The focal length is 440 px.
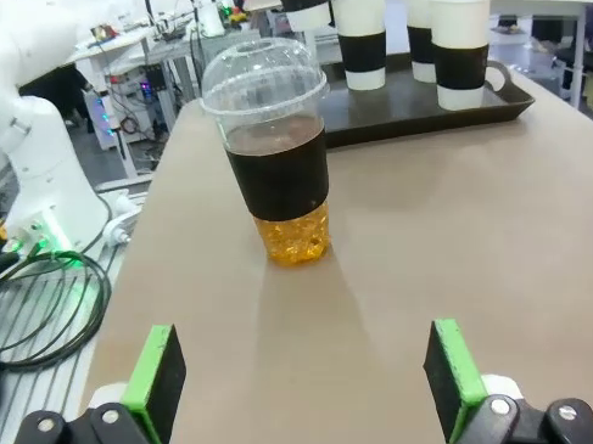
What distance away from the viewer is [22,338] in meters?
0.54

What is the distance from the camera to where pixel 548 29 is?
3299mm

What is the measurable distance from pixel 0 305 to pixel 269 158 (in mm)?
588

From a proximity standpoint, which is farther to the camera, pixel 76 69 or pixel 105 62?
pixel 76 69

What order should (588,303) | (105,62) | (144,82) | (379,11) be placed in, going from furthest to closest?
(144,82)
(105,62)
(379,11)
(588,303)

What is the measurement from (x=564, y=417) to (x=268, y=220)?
269 millimetres

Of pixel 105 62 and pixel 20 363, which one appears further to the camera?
pixel 105 62

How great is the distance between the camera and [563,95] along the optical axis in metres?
2.49

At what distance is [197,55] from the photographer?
2092 millimetres

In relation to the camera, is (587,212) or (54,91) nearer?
(587,212)

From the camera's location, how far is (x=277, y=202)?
31.8 centimetres

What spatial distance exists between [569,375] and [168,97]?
231.6cm

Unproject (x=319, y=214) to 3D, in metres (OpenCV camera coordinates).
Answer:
(0.018, -0.006, 0.344)

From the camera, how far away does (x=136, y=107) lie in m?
2.85

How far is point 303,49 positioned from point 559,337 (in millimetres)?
264

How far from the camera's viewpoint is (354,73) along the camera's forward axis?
25.71 inches

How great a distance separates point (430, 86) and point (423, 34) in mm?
84

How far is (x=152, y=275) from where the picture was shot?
38.6 cm

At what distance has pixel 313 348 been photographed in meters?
0.29

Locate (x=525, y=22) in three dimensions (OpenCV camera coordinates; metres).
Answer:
(2.630, -2.288, 4.239)

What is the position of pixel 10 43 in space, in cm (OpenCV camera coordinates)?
(-41.7, -25.3, 50.6)

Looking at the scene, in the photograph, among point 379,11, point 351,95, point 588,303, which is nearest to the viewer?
point 588,303

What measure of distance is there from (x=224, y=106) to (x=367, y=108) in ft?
1.22
